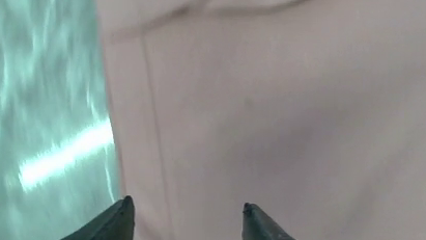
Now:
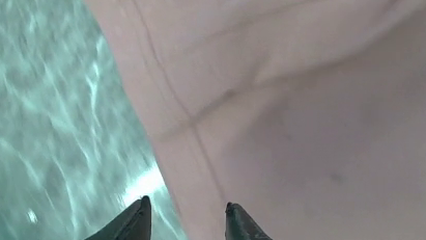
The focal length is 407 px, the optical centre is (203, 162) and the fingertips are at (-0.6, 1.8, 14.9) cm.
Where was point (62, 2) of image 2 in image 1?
out of view
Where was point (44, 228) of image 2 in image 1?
out of view
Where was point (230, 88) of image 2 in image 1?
[184, 4]
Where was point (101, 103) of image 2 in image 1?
out of view
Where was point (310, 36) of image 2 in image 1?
out of view
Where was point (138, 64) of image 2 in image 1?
out of view
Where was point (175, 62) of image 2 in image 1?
out of view
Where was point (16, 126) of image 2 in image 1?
out of view
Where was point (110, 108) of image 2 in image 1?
[69, 0]
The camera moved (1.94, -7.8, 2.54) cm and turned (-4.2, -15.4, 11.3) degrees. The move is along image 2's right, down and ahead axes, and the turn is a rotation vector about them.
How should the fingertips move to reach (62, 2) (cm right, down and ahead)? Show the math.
Match in image 1: out of view, so can't triangulate
Depth ≈ 23.2 cm
Right of the camera = (x - centre x) × depth / focal length = (62 - 203) × 23.2 / 407 = -8.0 cm
Down from the camera = (y - centre y) × depth / focal length = (2 - 162) × 23.2 / 407 = -9.1 cm
Offset = (right, down, depth) - fingertips = (-8.0, -9.1, 23.2) - (-0.6, 1.8, 14.9) = (-7.4, -10.9, 8.3) cm
Would the fingertips close on that exact spot? no
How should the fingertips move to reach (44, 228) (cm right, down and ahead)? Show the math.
Match in image 1: out of view, so can't triangulate
Depth ≈ 26.2 cm
Right of the camera = (x - centre x) × depth / focal length = (44 - 203) × 26.2 / 407 = -10.2 cm
Down from the camera = (y - centre y) × depth / focal length = (228 - 162) × 26.2 / 407 = 4.2 cm
Offset = (right, down, depth) - fingertips = (-10.2, 4.2, 26.2) - (-0.6, 1.8, 14.9) = (-9.6, 2.4, 11.3) cm
Would the fingertips close on that exact spot? no
